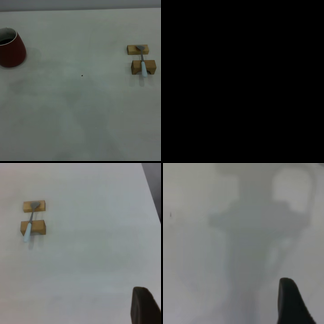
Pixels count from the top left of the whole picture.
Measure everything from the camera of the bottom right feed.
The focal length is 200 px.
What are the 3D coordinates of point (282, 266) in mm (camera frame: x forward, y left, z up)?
(358, -67, -40)

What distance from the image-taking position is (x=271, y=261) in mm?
358

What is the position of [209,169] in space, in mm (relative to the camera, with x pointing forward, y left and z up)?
(325, 53, 116)

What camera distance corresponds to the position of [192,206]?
1.128 ft

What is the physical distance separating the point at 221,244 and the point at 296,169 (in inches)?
6.61

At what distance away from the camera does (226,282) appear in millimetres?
378

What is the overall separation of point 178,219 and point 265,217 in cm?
14.7

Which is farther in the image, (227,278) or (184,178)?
(227,278)

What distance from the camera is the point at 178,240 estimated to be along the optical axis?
36.4cm

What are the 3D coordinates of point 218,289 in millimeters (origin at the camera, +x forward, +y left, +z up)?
(383, 46, -86)

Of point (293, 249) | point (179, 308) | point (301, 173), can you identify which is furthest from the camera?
point (179, 308)

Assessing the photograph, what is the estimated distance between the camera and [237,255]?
1.183 ft

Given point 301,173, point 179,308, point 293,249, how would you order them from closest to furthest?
point 301,173, point 293,249, point 179,308

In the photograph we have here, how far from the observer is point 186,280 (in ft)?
1.262

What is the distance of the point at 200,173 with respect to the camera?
12.92 inches

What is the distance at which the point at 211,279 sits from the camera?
37.9 centimetres

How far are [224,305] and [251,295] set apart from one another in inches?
2.28

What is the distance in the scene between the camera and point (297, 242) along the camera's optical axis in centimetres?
34.4

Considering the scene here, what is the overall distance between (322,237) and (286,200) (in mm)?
85

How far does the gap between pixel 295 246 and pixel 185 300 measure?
23.0 centimetres

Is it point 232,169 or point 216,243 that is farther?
point 216,243

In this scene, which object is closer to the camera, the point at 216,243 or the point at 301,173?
the point at 301,173

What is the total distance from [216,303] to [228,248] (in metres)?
0.115
